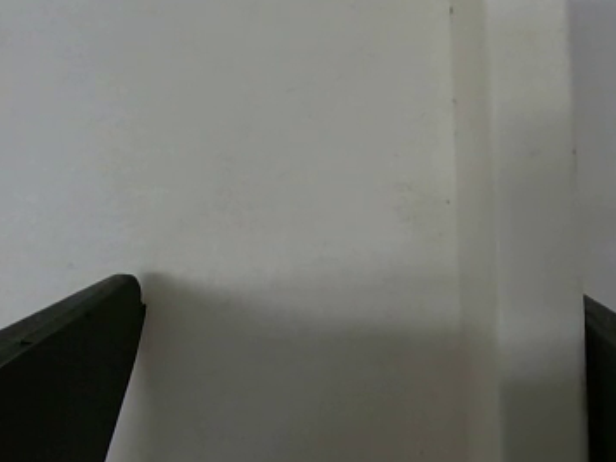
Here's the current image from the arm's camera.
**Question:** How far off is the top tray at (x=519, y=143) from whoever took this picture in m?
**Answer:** 0.112 m

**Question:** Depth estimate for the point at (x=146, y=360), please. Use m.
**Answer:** 0.153 m

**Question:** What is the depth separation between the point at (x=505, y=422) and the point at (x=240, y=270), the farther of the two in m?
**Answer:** 0.040 m

